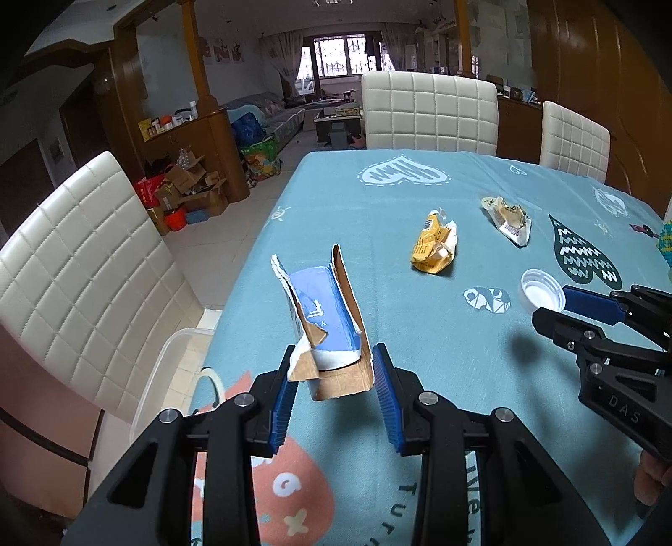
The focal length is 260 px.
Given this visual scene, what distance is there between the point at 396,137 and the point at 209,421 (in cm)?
73.7

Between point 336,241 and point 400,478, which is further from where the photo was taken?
point 336,241

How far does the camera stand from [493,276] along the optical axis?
9.31 inches

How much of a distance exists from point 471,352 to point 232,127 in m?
2.778

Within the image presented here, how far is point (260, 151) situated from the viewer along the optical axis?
2213 millimetres

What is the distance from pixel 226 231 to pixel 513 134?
238.7cm

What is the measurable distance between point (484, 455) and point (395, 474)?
99mm

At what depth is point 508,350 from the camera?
0.179 metres

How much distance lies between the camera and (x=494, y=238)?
27.9 centimetres

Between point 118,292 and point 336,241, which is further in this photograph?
point 118,292

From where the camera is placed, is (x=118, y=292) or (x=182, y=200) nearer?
(x=118, y=292)

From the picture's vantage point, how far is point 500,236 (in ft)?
0.919

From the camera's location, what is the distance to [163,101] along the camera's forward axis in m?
1.573

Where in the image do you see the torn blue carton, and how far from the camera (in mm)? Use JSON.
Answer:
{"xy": [325, 332], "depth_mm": 118}

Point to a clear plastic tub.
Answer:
[168, 378]

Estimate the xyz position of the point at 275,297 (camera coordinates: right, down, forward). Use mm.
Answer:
(-60, 11, 249)

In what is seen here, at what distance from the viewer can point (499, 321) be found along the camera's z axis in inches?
7.84

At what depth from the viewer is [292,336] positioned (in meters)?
0.215

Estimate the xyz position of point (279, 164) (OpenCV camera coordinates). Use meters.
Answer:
(-0.602, -1.292, 2.504)
